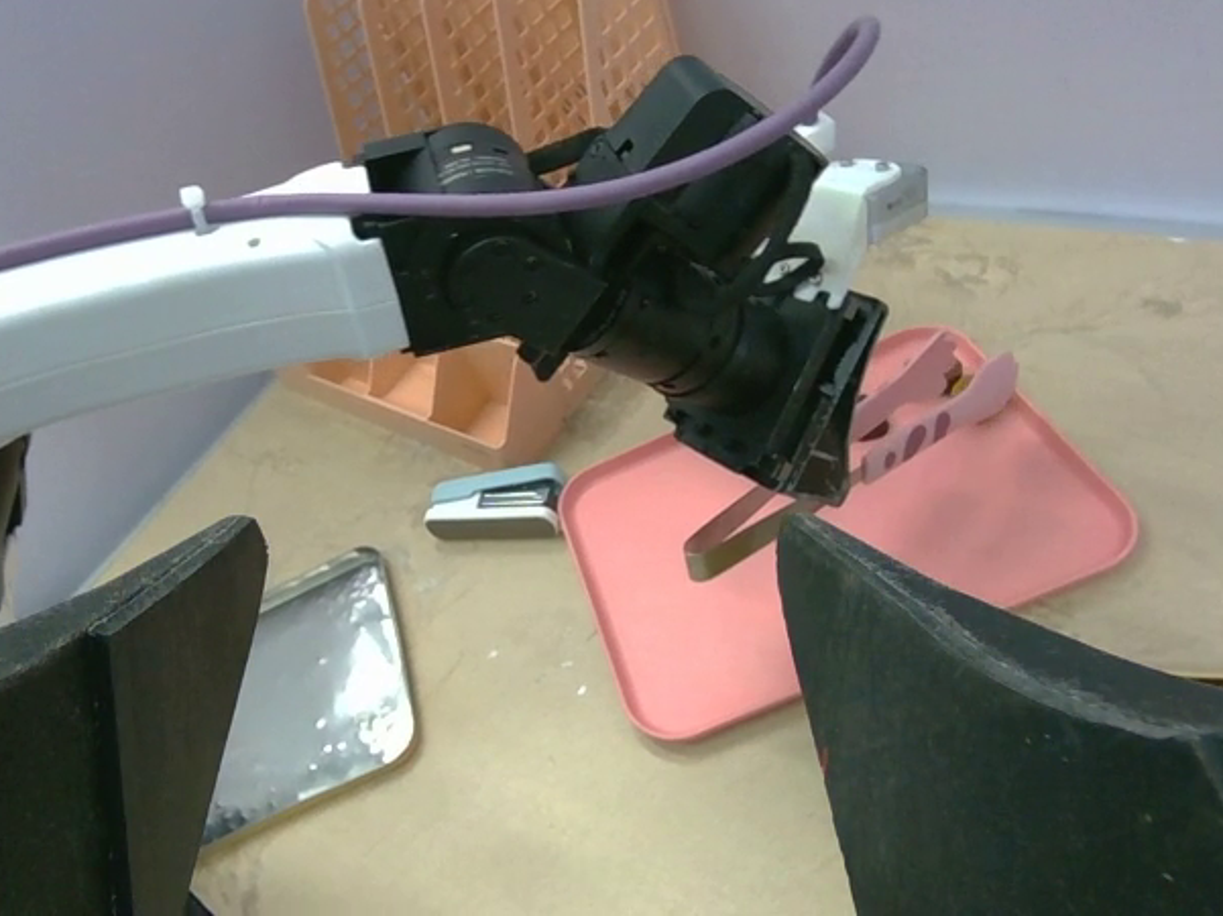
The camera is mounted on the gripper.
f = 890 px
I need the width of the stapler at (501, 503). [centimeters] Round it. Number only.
5
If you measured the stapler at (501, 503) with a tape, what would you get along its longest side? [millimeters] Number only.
100
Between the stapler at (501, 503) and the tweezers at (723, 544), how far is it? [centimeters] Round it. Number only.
22
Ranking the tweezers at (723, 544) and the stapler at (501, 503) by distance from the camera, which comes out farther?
stapler
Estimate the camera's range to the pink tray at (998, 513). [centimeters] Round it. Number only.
52
